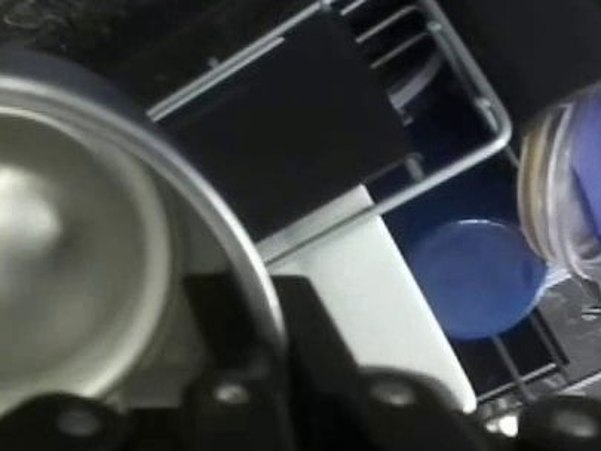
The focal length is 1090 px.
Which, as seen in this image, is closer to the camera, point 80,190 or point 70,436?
point 70,436

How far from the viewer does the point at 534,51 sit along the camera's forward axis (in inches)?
17.71

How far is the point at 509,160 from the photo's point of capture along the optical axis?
0.456 metres

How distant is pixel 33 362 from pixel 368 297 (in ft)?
0.749

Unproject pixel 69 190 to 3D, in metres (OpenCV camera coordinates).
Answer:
(-0.046, -0.007, 0.217)

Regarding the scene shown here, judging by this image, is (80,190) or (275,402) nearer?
(275,402)

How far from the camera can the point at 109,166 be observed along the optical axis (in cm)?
21.3

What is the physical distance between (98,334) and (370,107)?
0.827 ft

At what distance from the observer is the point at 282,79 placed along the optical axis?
474mm

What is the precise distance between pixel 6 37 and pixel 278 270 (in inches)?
7.32

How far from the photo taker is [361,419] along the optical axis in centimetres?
12.9

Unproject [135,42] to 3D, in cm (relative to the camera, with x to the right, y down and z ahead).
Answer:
(-7.9, -8.9, 52.1)

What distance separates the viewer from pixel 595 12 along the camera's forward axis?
1.488ft

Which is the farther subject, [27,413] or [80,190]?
[80,190]

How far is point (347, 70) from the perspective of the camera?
18.27 inches

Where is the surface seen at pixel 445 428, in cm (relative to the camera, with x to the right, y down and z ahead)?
(1.5, 2.3, 12.8)

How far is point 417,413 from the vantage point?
13.0 cm

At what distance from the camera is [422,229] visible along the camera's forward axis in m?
0.472

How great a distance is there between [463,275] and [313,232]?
70mm

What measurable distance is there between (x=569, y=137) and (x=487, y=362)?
269mm

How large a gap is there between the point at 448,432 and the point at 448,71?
0.355m
